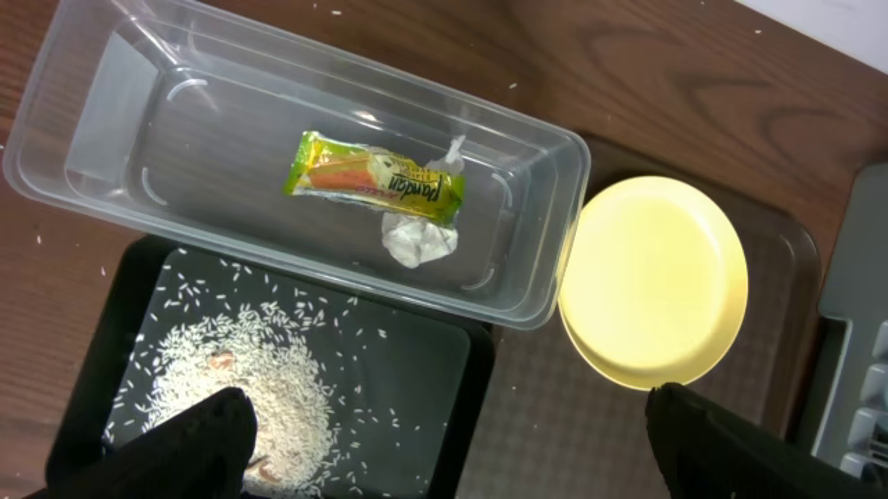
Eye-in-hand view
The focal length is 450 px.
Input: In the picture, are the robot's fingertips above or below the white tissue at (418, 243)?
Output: In the picture, the robot's fingertips are below the white tissue at (418, 243).
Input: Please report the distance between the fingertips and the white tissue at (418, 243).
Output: The white tissue at (418, 243) sits 26.2 cm from the gripper's fingertips.
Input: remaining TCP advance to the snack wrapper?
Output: Moving straight along its axis, the tool tip reaches the level of the snack wrapper after 25.8 cm.
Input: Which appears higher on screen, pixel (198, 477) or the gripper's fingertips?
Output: The gripper's fingertips are higher in the frame.
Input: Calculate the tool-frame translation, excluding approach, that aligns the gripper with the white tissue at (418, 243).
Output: In the gripper's own frame, pointing the fingers straight at the white tissue at (418, 243) calls for a shift of 2.2 cm left and 7.8 cm down.
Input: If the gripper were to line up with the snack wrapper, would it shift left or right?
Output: To center on the snack wrapper, the arm must translate left.
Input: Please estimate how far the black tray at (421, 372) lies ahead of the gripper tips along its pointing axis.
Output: Along the gripper's pointing direction, the black tray at (421, 372) lies ahead of the fingertips by 22.0 cm.
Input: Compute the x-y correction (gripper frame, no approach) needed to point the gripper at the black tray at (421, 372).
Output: To center the black tray at (421, 372) on the tool axis, the gripper moves 2.1 cm left and 18.2 cm down.
